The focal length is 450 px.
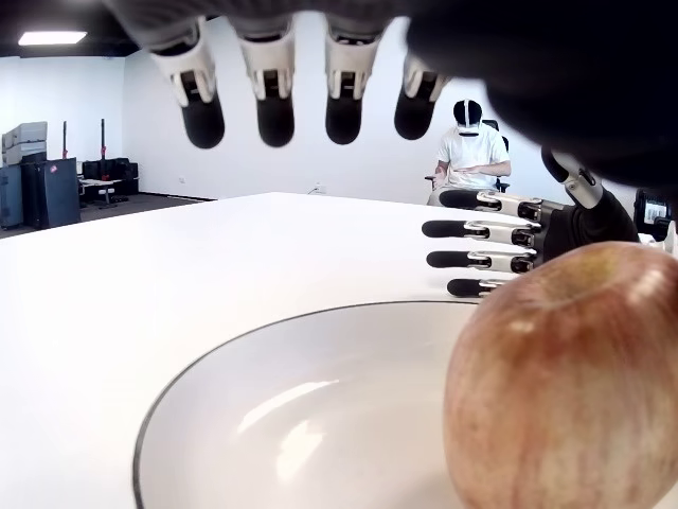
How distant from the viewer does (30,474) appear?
0.11m

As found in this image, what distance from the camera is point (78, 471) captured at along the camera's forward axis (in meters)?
0.12

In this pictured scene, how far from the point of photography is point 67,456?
0.12 meters

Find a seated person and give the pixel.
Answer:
[475, 157]

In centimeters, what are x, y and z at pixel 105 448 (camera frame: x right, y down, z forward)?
(-8.7, 7.2, 13.5)

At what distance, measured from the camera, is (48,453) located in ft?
0.40

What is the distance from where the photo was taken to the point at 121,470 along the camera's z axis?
4.90 inches

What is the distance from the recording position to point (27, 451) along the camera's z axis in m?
0.12

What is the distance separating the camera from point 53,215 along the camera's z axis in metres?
3.28

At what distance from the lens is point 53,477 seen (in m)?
0.11

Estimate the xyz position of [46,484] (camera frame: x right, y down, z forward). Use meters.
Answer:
(-0.100, 0.079, 0.106)
